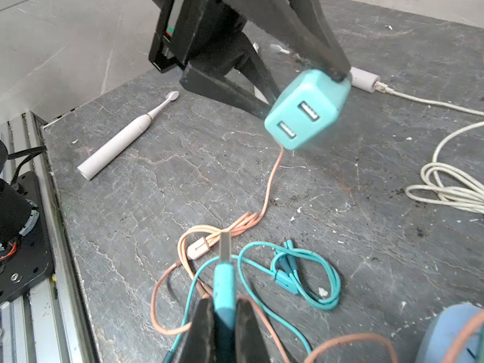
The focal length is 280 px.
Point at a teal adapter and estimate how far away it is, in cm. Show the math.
Position in the image: (308, 106)
Endpoints: (275, 139), (333, 81)
Size in the image = sqrt((333 - 275)^2 + (139 - 81)^2) = 82 px
Actual size ≈ 4.4 cm
Distance = focal length * actual size / size in the image = 280 * 4.4 / 82 = 15.0 cm
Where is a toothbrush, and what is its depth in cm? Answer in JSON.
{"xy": [136, 128], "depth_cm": 44.9}
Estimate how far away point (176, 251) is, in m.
0.31
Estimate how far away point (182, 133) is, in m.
0.44
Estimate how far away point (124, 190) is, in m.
0.39
